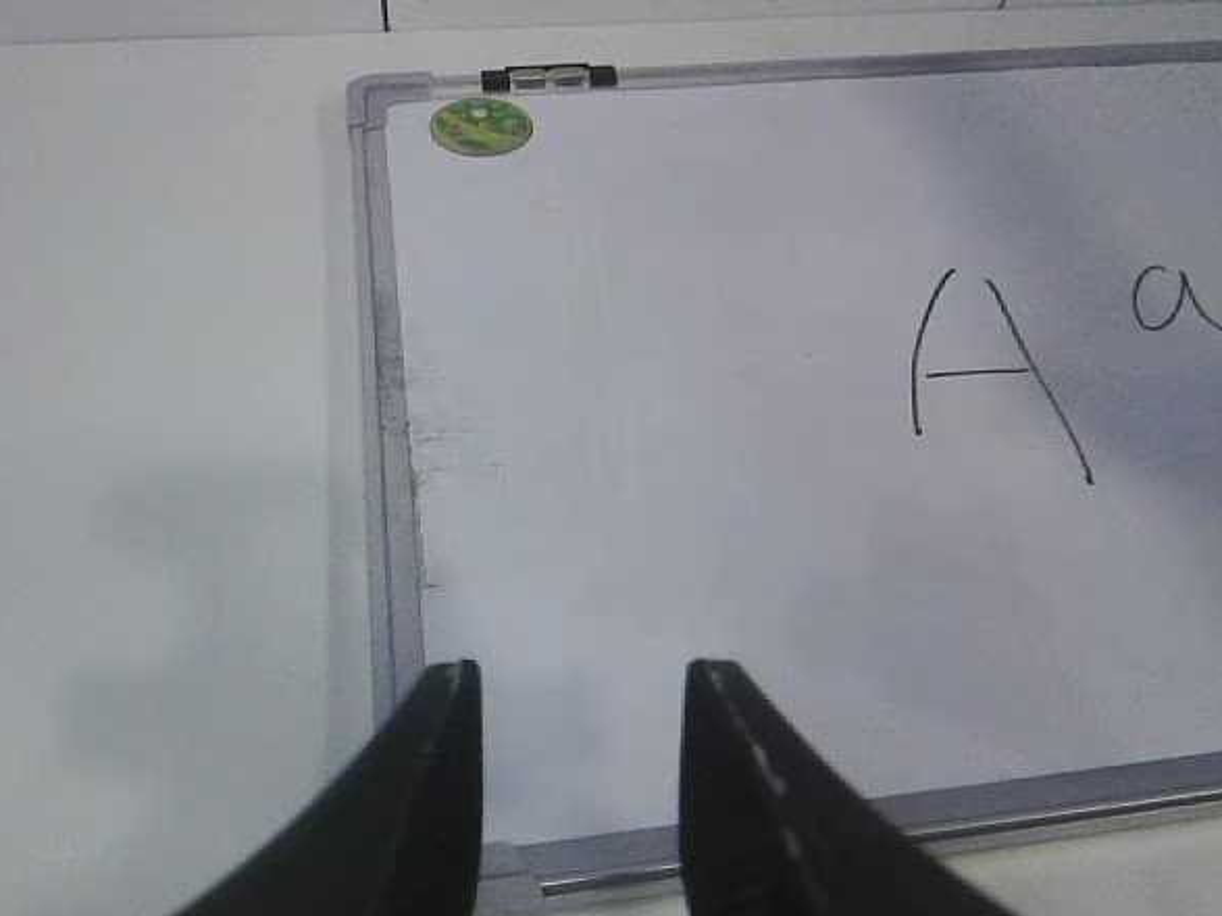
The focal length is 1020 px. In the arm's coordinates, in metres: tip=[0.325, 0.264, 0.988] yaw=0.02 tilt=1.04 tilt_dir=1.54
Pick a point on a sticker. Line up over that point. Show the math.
Sticker: pixel (475, 125)
Spot straight below the gripper: below the picture
Error right in the picture ~ -0.033 m
Error up in the picture ~ 0.404 m
Picture right, in the arm's axes = (cos(yaw), sin(yaw)) = (cos(0.02), sin(0.02)) = (1.000, 0.020)
Picture up, in the arm's axes = (-sin(yaw), cos(yaw)) = (-0.020, 1.000)
Move = error right * picture right + error up * picture up = -0.033 * (1.000, 0.020) + 0.404 * (-0.020, 1.000) = (-0.041, 0.403) m
New position = tip + move = (0.325, 0.264) + (-0.041, 0.403) = (0.284, 0.667) m
Length of the move = sqrt((-0.041)**2 + 0.403**2) = 0.405 m
Lined up before the move (within 0.02 m)? 0.405 >= 0.02, so no
